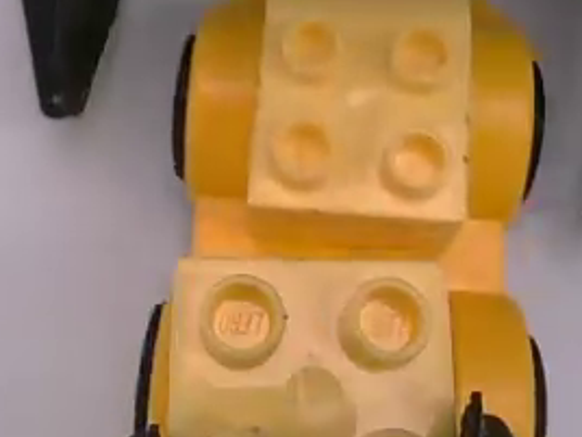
How far is the yellow block at column 311, row 396 from where the picture was taken? -> 3.7 inches.
Need depth of the spot at column 526, row 68 from the camera. -> 5.3 inches.
Is the spot at column 448, row 157 more remote from the camera than the spot at column 155, row 20? -> No.
Tell me how far into the scene the spot at column 31, row 348 sits, measured from the camera. -> 6.2 inches.
between the spot at column 396, row 164 and the spot at column 533, row 229 which is further from camera -> The spot at column 533, row 229.
Is the gap between the camera and the spot at column 283, row 190 smaller than 2 inches? -> No.
